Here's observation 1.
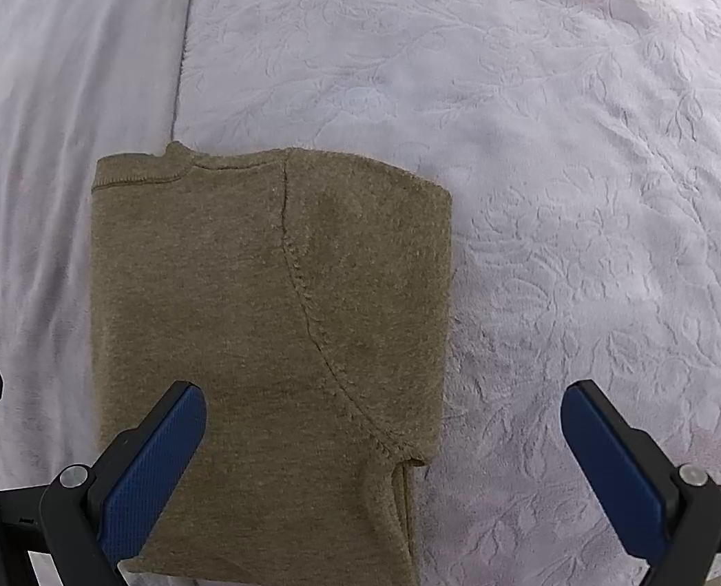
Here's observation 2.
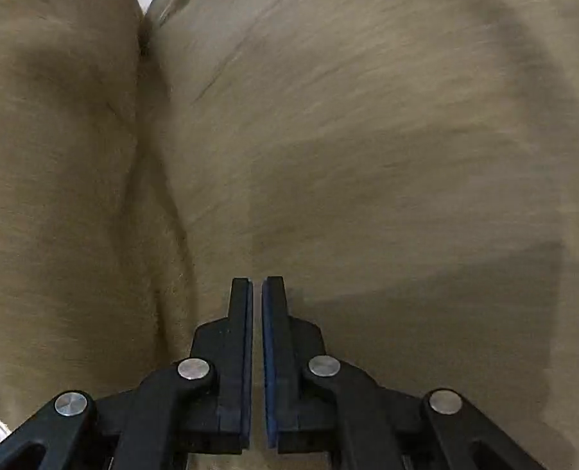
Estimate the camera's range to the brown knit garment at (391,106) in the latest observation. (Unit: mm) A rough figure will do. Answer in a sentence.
The brown knit garment at (391,106) in the latest observation has a depth from the camera of 123 mm.
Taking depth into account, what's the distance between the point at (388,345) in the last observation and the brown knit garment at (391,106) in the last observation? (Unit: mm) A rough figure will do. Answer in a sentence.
A straight line from the point at (388,345) in the last observation to the brown knit garment at (391,106) in the last observation would be 78 mm long.
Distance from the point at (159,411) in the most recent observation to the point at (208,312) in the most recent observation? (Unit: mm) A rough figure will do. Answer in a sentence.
Taking depth into account, the point at (208,312) in the most recent observation and the point at (159,411) in the most recent observation are 97 mm apart.
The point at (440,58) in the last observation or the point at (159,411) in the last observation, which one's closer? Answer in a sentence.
Comparing how far the point at (159,411) in the last observation and the point at (440,58) in the last observation are from the camera, the nearer is the point at (159,411) in the last observation.
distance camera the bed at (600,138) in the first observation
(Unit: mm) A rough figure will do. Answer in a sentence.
Along the camera's viewing axis, the bed at (600,138) in the first observation is 252 mm out.
